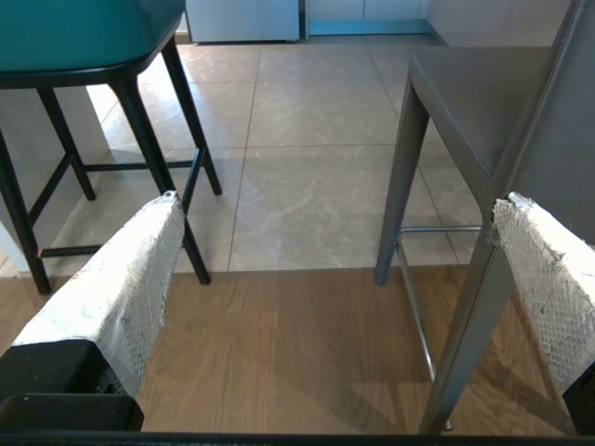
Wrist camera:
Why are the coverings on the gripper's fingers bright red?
They are white, not red.

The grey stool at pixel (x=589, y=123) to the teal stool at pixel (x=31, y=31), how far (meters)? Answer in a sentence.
It comes to 0.694 m.

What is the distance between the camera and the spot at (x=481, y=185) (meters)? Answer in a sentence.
The camera is 0.383 m from the spot at (x=481, y=185).

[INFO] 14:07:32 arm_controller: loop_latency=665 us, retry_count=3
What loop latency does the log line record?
665 us

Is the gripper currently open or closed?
It is open.

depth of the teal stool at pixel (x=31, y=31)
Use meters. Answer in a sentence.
That's 0.582 m.

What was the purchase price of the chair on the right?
The photo cannot show that.

